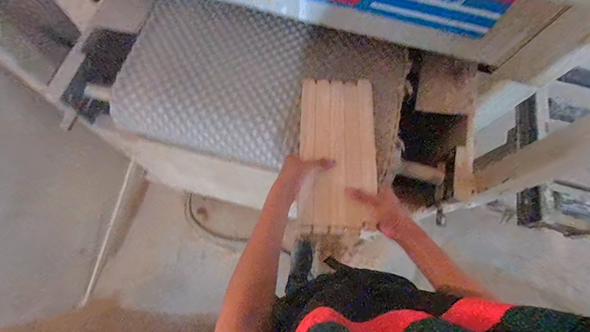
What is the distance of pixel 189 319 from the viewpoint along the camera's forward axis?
54.19 inches

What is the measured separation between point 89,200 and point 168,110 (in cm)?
74.5

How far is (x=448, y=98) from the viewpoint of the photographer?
682 mm

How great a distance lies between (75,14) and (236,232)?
3.509 ft

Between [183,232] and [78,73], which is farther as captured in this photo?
[183,232]

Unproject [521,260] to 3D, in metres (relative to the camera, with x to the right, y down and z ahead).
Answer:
(1.192, 0.497, 1.514)

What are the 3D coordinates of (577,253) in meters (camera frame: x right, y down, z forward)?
(1.466, 0.452, 1.496)

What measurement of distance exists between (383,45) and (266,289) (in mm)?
560

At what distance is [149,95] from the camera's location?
626mm

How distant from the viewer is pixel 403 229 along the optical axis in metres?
0.506

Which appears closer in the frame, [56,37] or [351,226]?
[351,226]

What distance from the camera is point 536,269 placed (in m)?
1.491

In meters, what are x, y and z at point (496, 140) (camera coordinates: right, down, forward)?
(0.698, -0.087, 0.999)

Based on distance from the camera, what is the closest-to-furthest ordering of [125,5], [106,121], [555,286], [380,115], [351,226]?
[351,226] < [380,115] < [106,121] < [125,5] < [555,286]

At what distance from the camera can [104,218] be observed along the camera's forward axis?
113.4 centimetres

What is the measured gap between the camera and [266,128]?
61.6 centimetres

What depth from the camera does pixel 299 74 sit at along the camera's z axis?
2.136ft

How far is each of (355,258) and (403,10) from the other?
1107mm

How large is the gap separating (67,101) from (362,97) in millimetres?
679

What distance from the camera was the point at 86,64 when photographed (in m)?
0.683

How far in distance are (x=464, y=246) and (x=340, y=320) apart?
64.06 inches

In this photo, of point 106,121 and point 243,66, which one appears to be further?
point 106,121

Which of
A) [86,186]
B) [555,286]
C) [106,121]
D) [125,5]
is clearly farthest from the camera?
[555,286]
